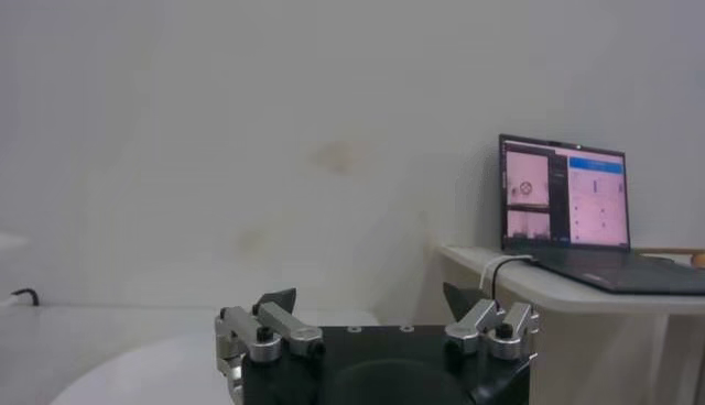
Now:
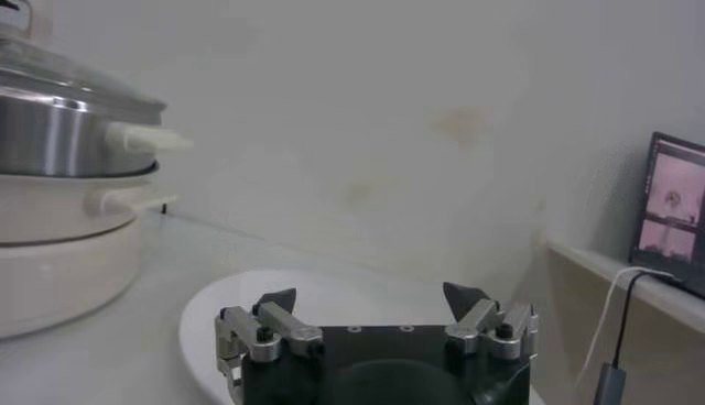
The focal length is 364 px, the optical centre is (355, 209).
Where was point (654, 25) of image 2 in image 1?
[478, 46]
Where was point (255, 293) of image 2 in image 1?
[135, 373]
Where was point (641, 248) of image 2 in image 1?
[510, 235]
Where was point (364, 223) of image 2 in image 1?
[261, 267]
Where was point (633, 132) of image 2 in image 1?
[485, 136]
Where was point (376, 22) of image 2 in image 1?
[233, 74]
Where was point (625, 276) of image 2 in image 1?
[490, 267]
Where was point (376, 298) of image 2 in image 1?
hidden
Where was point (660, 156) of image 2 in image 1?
[509, 154]
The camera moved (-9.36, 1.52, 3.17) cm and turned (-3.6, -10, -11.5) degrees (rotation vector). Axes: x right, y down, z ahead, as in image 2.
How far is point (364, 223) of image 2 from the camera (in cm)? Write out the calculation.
Same point in image 1: (261, 267)
Lens distortion: small
Corrected for the turn = (261, 267) rotated by (3.6, 10, 11.5) degrees = (320, 230)
Parallax in x = 320 - 364 = -44 px
Pixels from centre = 320 - 355 = -35 px
Depth = (focal length · move right - pixels from centre · move ahead) / parallax = (364 · (-9.36) - (-35) · 3.17) / (-44) = (-3407.04 - (-110.95)) / (-44) = -3296.09 / (-44) = 74.9 cm
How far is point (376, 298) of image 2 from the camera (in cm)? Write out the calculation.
Same point in image 1: hidden, so can't triangulate
Depth ≈ 59.5 cm
